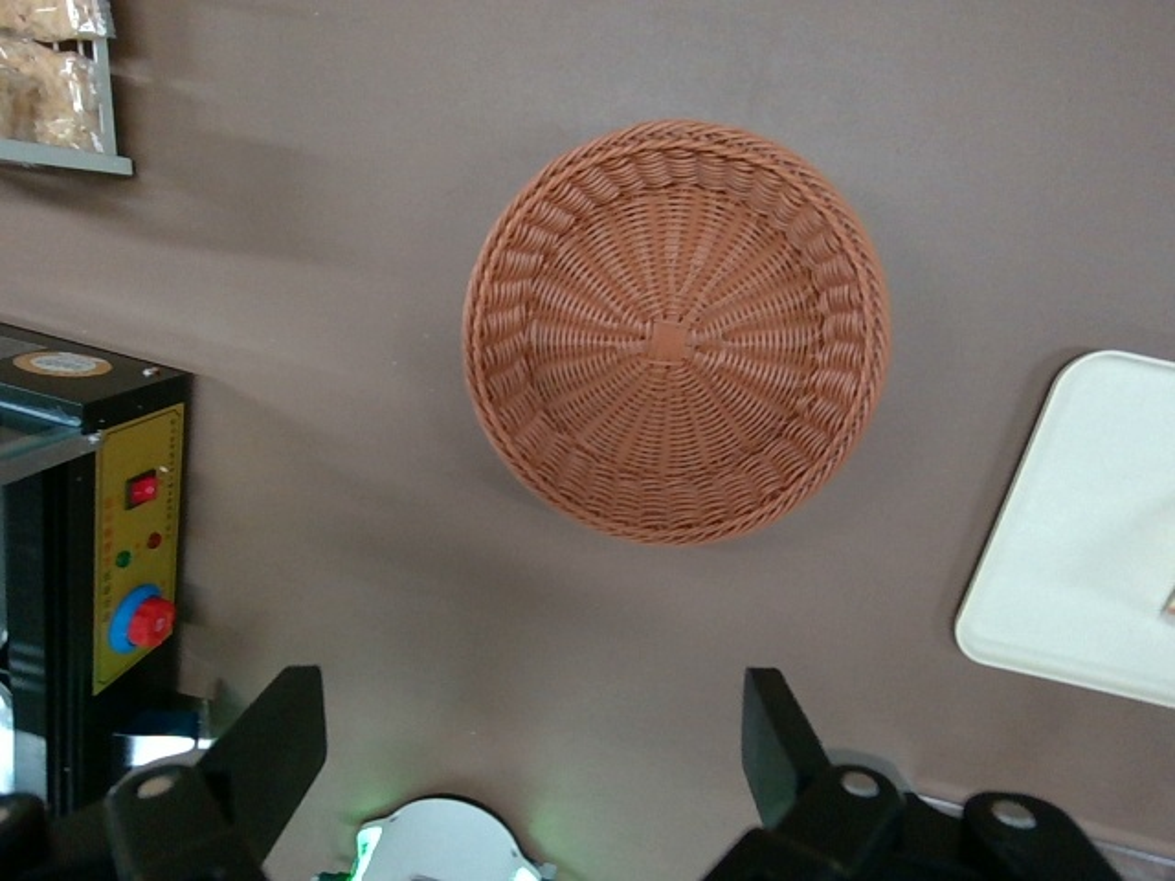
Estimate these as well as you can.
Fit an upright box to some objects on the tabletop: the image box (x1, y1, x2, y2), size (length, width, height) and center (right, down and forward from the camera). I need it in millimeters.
- round brown wicker basket: [464, 121, 889, 543], [282, 280, 60], [60, -70, 516] mm

